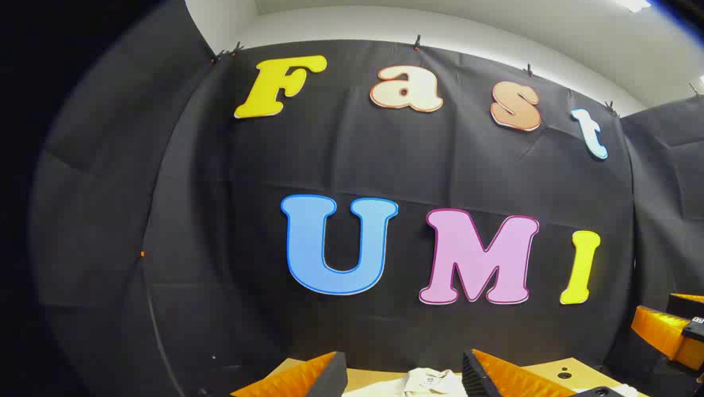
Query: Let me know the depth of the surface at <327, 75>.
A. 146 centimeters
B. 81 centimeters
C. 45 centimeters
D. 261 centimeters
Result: B
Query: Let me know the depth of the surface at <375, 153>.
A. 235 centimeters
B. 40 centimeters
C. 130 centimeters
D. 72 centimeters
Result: D
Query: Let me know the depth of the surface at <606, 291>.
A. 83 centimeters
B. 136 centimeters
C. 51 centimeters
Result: C
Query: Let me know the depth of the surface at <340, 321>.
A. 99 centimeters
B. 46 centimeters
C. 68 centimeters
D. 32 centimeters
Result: C
